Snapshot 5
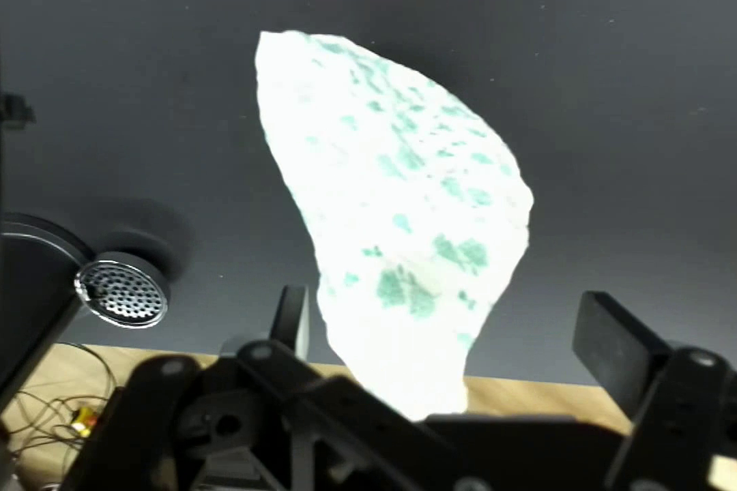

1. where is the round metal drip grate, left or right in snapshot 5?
left
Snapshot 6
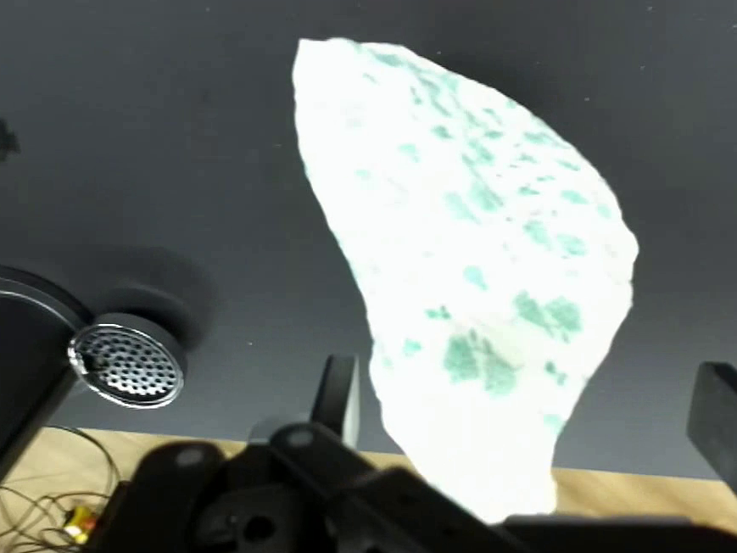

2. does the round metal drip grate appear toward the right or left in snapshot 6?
left
